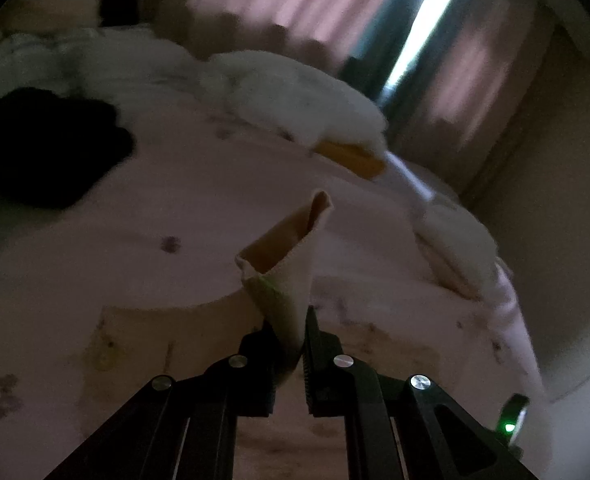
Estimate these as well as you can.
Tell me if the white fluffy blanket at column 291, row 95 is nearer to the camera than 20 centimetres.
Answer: No
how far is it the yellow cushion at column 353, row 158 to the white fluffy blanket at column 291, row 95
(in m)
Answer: 0.222 metres
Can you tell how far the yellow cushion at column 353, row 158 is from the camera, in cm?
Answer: 59.1 centimetres
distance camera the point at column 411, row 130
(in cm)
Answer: 108.3 centimetres
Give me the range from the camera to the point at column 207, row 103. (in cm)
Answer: 46.0 centimetres
